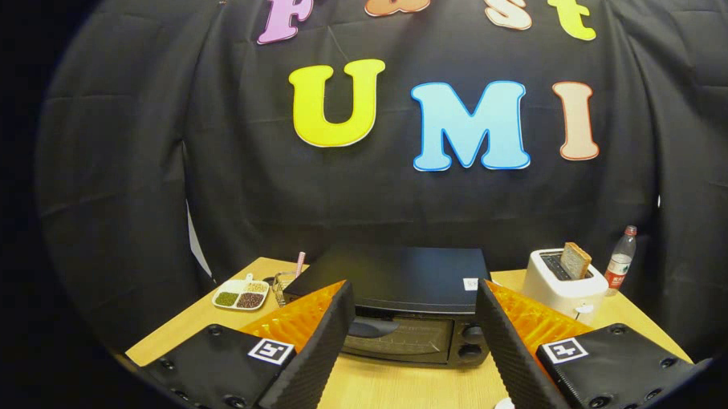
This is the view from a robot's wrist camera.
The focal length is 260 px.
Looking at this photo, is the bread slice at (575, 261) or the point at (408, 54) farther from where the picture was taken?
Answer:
The point at (408, 54) is further.
